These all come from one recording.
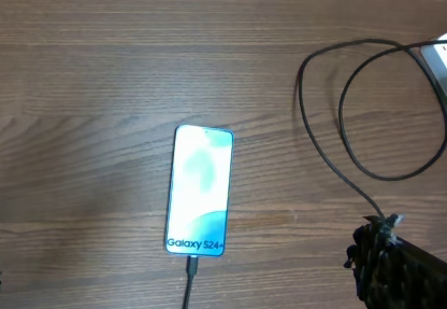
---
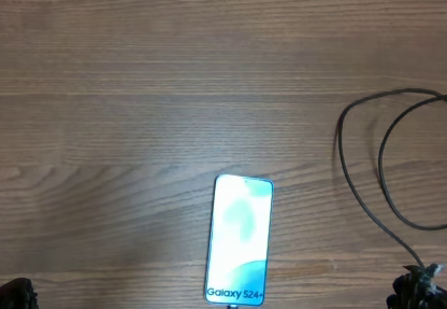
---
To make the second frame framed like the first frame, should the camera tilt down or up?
Down.
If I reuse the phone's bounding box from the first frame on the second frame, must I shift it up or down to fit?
Down.
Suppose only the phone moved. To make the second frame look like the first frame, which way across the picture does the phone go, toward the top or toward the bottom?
Toward the top.
